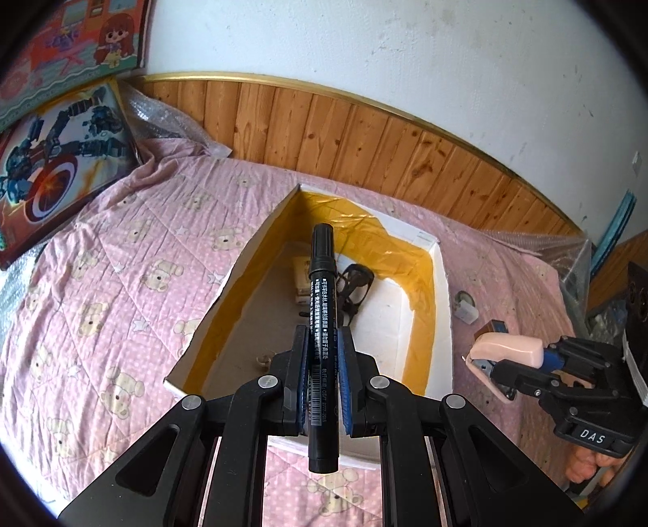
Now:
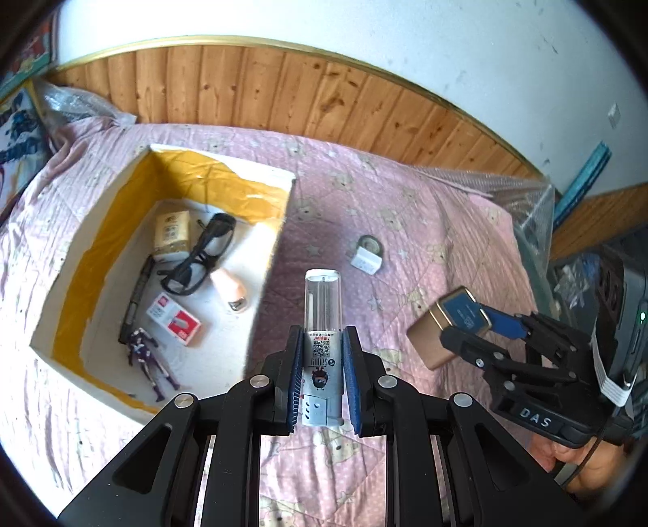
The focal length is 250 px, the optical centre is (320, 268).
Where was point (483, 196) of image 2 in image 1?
[534, 255]
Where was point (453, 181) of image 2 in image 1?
[511, 242]
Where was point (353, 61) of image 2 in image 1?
[444, 132]
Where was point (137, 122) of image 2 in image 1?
[230, 156]
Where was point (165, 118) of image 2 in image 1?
[261, 158]
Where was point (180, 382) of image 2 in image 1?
hidden
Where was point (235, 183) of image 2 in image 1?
[380, 238]
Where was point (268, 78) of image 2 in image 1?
[371, 138]
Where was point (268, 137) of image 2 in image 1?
[366, 195]
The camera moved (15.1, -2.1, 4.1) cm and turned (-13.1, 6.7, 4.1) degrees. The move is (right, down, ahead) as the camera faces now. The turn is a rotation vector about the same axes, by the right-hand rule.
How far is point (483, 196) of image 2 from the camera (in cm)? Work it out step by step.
Match in image 1: (534, 255)
Lens distortion: too large to triangulate
Depth by eye ≈ 66.4 cm
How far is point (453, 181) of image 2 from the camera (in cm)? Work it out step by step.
Match in image 1: (511, 242)
Lens distortion: too large to triangulate
Depth by eye ≈ 65.9 cm
